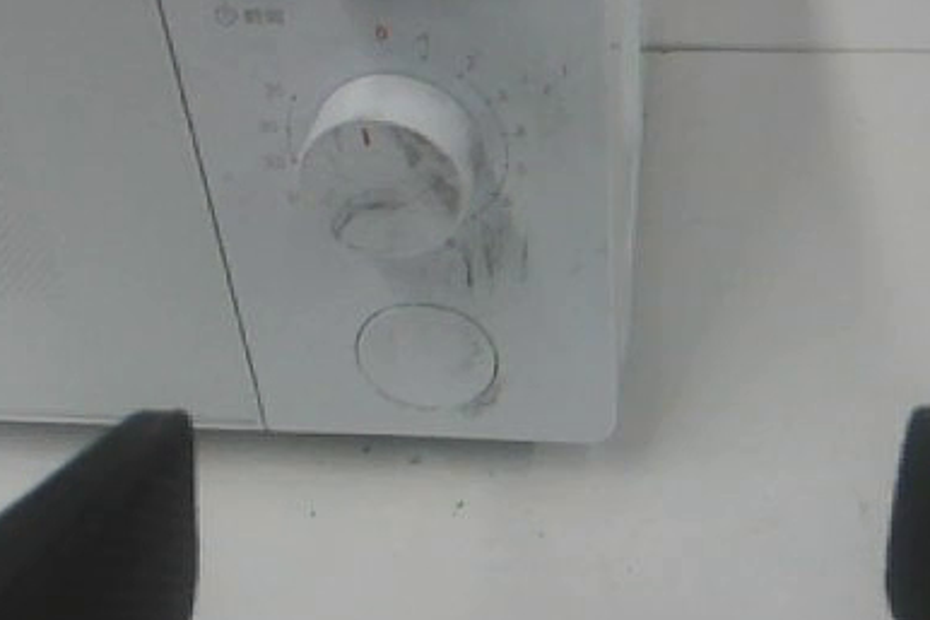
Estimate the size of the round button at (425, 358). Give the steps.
Real size ~ 3.4 cm
Edges: (357, 358), (495, 358)
Apparent size = 495 - 357 = 138 px
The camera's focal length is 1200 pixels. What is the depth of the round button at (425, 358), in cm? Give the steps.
Distance from the camera = focal length * real size / apparent size = 1200 * 3.4 / 138 = 29.6 cm
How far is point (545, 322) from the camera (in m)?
0.29
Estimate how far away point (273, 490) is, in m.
0.32
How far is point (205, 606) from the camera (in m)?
0.29
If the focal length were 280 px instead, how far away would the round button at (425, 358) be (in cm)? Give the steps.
Distance from the camera = focal length * real size / apparent size = 280 * 3.4 / 138 = 6.9 cm
